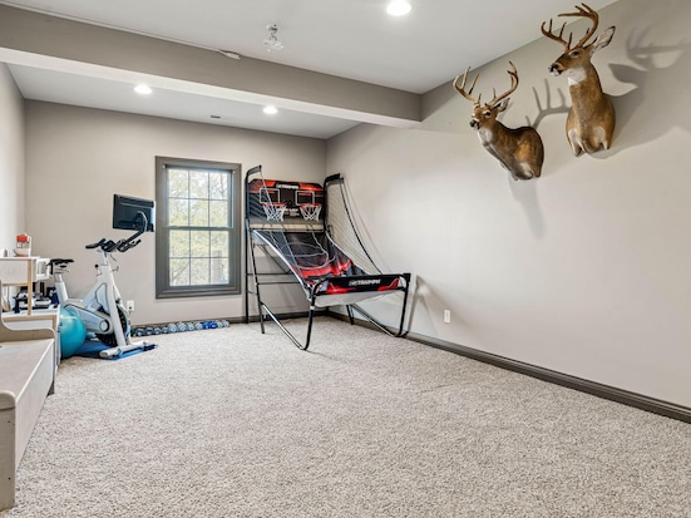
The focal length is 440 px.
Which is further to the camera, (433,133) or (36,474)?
(433,133)

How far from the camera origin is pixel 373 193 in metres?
5.58

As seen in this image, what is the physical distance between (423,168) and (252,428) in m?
3.20

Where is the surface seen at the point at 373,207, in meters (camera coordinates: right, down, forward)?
(0.35, -0.65, 5.58)

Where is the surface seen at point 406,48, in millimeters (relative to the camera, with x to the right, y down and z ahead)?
(510, -1744, 3626)

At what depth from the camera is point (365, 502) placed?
178 cm

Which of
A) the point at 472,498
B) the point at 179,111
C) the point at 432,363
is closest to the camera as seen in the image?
the point at 472,498

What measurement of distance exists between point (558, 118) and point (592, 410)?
6.82 feet

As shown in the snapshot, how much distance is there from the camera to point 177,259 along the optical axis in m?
5.77

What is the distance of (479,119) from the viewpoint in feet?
10.9

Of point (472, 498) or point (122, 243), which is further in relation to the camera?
point (122, 243)

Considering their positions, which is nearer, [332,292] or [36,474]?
[36,474]

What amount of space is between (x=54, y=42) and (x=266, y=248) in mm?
3471

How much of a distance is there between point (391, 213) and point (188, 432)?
3422mm

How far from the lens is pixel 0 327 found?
9.78 ft

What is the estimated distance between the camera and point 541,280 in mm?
3450

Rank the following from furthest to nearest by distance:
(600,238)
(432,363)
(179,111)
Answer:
(179,111), (432,363), (600,238)

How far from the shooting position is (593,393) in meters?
3.06

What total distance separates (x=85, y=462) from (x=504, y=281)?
3176mm

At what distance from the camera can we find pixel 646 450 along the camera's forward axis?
2224mm

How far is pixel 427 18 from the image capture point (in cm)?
314

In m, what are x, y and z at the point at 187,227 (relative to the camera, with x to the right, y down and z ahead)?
(-2.06, -0.41, 5.80)

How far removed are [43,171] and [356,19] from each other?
3.93 m
